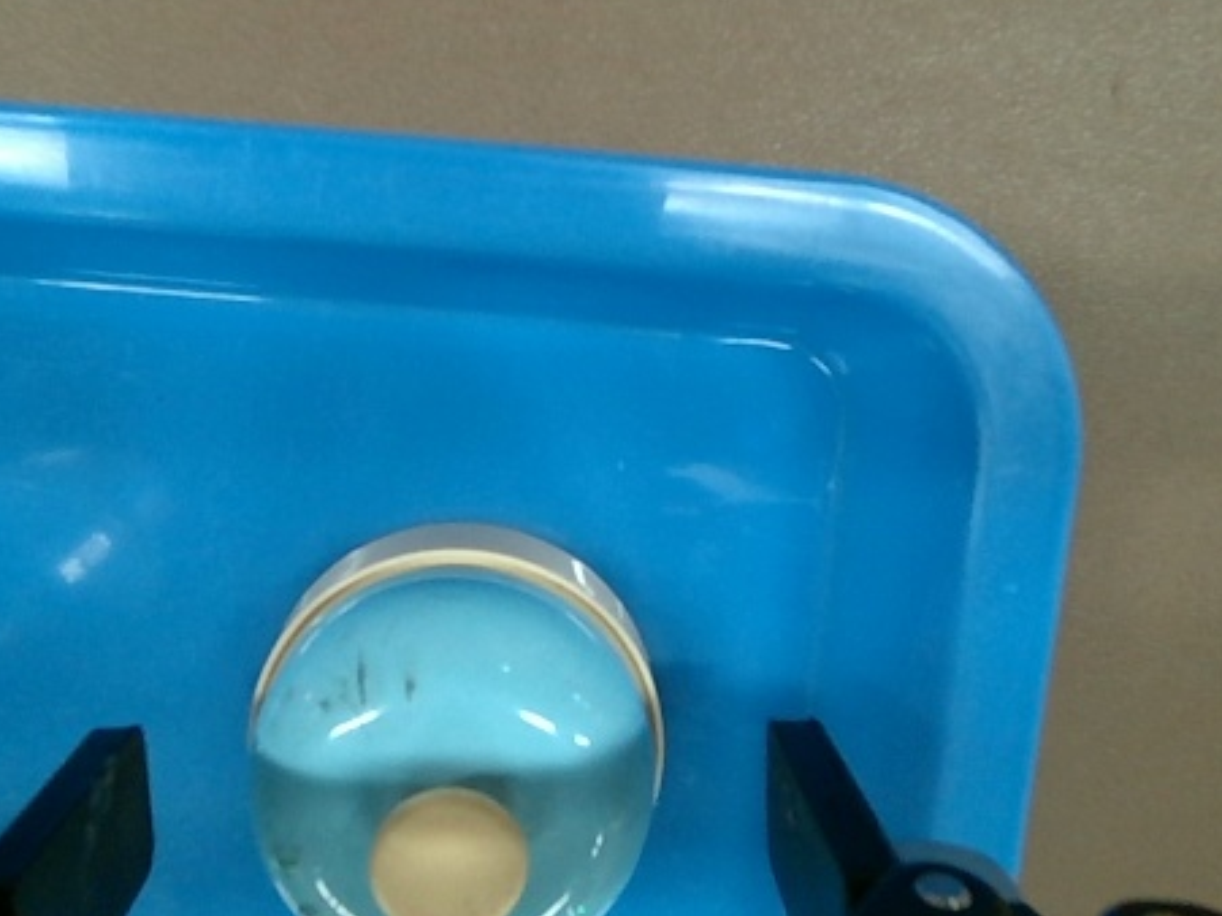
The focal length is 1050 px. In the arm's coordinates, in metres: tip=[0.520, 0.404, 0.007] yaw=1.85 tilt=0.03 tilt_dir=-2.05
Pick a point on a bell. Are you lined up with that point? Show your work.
Bell: pixel (459, 752)
Where the gripper would land: (457, 740)
Gap right in the picture ≈ 0.002 m
Gap up in the picture ≈ 0.010 m
Picture right, in the arm's axes = (cos(yaw), sin(yaw)) = (cos(1.85), sin(1.85)) = (-0.276, 0.961)
Picture up, in the arm's axes = (-sin(yaw), cos(yaw)) = (-0.961, -0.276)
Move = gap right · picture right + gap up · picture up = 0.002 · (-0.276, 0.961) + 0.010 · (-0.961, -0.276) = (-0.010, -0.001) m
Goal = tip + move = (0.520, 0.404) + (-0.010, -0.001) = (0.510, 0.403) m
Distance to move = √((-0.010)² + (-0.001)²) = 0.010 m
Lined up (within 0.02 m)? 0.010 < 0.02, so yes
